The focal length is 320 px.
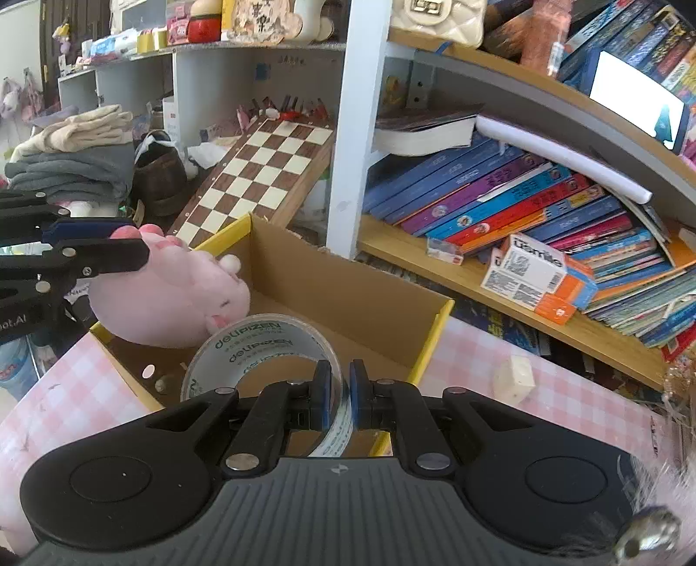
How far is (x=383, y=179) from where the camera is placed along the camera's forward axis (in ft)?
1.531

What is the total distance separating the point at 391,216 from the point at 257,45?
0.323 metres

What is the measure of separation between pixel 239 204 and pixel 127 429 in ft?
1.295

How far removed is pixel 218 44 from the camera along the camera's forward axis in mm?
395

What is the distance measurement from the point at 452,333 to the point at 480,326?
0.397 feet

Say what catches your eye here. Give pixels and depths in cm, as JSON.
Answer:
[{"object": "tape", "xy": [261, 348], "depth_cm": 16.6}, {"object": "box", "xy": [348, 288], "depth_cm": 33.5}, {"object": "table", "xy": [566, 392], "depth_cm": 35.0}, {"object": "cube", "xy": [516, 378], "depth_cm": 30.5}, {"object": "pig", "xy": [174, 301], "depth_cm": 17.0}]

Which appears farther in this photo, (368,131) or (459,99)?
(459,99)

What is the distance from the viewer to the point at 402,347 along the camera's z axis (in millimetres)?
346

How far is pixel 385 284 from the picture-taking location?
1.009 feet

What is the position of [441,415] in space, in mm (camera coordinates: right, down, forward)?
(29, 35, 83)

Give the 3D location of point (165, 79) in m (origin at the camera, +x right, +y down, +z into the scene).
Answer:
(-0.534, -0.655, 0.748)

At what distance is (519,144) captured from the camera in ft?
0.857

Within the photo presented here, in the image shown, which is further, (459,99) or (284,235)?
(459,99)

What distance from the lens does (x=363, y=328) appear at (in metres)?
0.362

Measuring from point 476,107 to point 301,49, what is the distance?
41.7 centimetres

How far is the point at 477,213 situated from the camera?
0.419m

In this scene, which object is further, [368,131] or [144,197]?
[144,197]

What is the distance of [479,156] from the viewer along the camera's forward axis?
37.6cm
